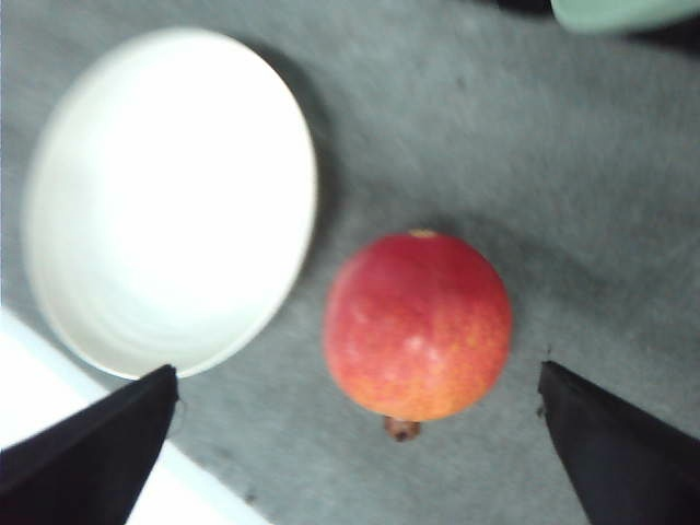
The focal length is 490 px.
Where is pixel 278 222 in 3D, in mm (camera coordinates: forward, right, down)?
(280, -46, -22)

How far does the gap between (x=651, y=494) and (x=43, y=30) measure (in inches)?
18.21

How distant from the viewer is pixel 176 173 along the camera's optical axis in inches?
12.27

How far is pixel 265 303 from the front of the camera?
0.267 meters

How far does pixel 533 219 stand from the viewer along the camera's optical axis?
24.1 centimetres

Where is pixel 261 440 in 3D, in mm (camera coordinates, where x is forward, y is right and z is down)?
(279, -55, 101)

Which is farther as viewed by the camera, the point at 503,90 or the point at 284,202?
the point at 284,202

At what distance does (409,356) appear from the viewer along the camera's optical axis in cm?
18.0

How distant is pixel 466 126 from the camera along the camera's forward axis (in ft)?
0.843

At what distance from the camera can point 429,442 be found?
0.814ft

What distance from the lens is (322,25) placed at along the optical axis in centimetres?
29.2

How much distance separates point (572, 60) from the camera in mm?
243

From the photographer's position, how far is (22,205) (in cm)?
36.0

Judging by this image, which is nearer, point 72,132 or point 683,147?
point 683,147

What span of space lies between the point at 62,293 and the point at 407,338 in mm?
242

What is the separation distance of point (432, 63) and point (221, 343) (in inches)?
7.45

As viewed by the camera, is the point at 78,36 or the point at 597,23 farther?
the point at 78,36

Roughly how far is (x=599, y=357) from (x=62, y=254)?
316 millimetres

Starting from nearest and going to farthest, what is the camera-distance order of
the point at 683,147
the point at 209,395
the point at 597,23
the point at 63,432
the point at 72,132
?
the point at 63,432 → the point at 597,23 → the point at 683,147 → the point at 209,395 → the point at 72,132

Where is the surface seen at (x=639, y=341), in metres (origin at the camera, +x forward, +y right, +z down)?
(0.222, 0.125, 0.036)

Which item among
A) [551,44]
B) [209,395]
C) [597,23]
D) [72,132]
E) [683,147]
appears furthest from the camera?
[72,132]

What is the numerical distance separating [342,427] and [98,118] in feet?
0.808

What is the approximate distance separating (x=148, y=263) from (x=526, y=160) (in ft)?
0.753
